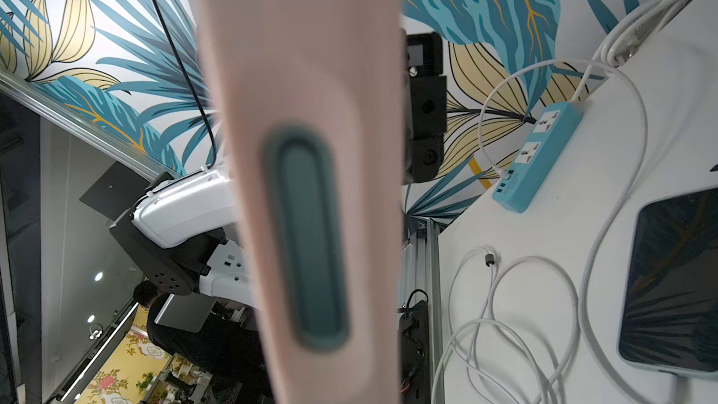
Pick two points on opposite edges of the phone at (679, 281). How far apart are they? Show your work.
Physical size: about 14.7 cm
Edges: (677, 373), (682, 194)
Size in pixels = sqrt((682 - 677)^2 + (373 - 194)^2) = 179 px
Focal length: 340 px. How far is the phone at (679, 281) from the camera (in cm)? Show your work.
Depth = focal length * physical size / size in pixels = 340 * 14.7 / 179 = 27.9 cm
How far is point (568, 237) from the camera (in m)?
0.404
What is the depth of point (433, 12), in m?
0.525
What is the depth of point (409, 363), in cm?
51.5
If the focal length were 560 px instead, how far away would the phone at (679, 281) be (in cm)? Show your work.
Depth = focal length * physical size / size in pixels = 560 * 14.7 / 179 = 46.0 cm
